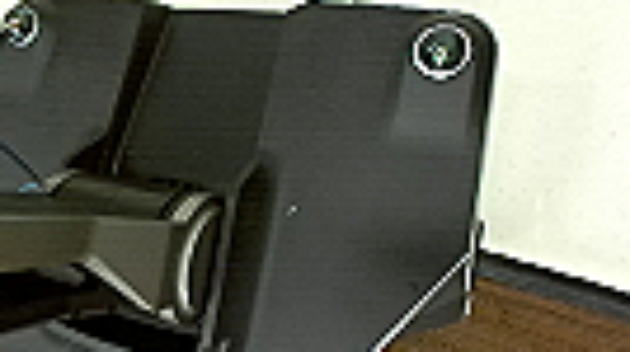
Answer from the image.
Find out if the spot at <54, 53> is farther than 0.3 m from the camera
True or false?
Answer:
True
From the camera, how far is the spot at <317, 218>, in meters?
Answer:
Roughly 0.42 m.
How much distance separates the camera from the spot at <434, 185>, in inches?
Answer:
That's 16 in.
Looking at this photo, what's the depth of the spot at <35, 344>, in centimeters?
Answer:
Around 46 cm.
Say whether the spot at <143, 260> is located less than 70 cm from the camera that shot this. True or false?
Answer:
True
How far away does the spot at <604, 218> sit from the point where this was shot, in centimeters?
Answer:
Around 62 cm.
